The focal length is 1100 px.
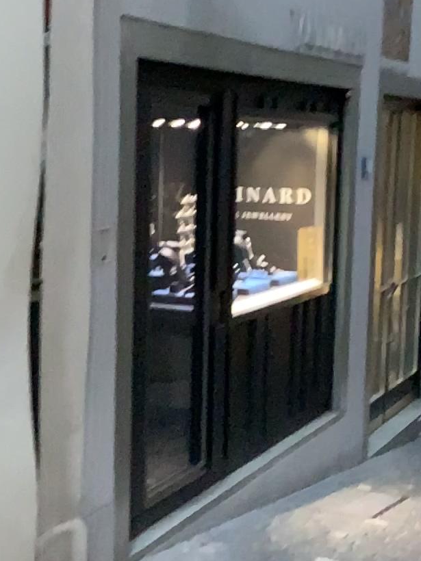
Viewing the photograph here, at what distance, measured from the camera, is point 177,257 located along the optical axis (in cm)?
490

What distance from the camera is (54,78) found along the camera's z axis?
374cm

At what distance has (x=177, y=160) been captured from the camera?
488 cm

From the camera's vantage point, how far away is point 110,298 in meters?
4.30

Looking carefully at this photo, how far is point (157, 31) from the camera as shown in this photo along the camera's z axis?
4492 millimetres

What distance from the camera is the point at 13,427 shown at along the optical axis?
3.33 m

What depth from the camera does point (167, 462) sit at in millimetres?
5008
